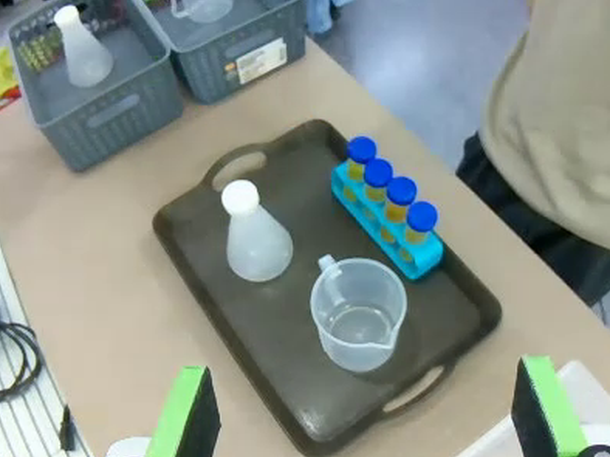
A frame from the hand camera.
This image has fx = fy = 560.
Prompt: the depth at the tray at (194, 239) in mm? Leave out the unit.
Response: 744

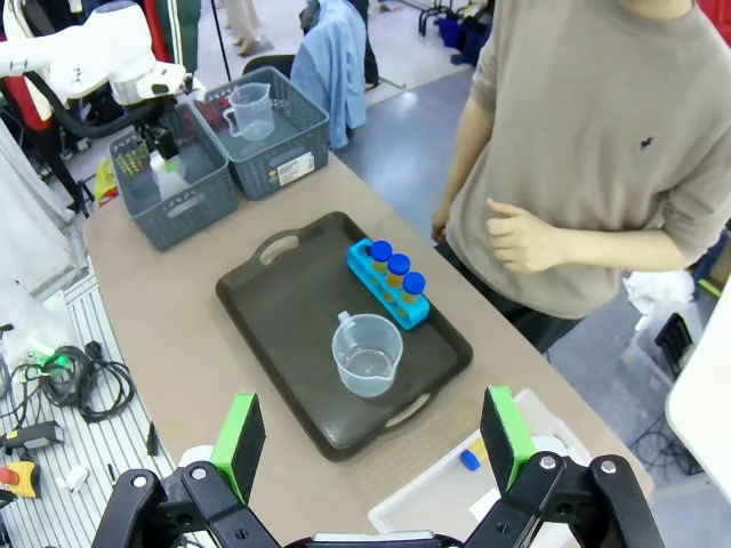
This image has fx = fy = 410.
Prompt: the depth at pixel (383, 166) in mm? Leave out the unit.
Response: 2198

